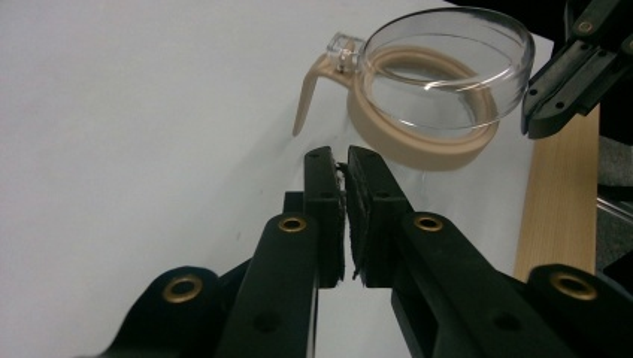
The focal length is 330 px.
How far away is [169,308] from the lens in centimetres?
5.5

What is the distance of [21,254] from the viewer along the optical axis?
187mm

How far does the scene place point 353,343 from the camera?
0.188 meters

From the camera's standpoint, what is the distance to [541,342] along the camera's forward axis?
45mm

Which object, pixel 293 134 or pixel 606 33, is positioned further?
pixel 293 134

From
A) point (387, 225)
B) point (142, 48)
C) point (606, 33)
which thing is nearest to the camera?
point (387, 225)

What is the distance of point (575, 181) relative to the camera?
301 mm

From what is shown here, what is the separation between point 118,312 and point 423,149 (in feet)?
0.606

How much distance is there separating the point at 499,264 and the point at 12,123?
14.32 inches

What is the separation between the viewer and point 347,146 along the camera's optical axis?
0.267 meters

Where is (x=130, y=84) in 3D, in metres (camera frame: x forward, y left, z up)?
(0.270, 0.156, 0.080)

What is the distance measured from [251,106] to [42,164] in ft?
0.500

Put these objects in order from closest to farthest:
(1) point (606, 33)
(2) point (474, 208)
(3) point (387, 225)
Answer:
(3) point (387, 225), (1) point (606, 33), (2) point (474, 208)

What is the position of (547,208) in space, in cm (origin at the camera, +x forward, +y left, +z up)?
(27.8, -19.9, -2.5)

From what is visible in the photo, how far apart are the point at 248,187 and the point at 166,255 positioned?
70mm

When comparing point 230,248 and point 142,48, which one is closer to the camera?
point 230,248

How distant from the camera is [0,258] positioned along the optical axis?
0.605 feet

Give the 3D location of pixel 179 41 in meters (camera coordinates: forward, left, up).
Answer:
(0.309, 0.131, 0.133)

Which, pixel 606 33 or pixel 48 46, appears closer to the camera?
pixel 606 33

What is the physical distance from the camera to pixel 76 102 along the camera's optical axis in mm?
252

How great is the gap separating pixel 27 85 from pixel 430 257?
12.89 inches

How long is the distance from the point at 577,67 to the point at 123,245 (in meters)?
0.258

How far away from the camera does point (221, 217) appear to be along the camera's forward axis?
218mm
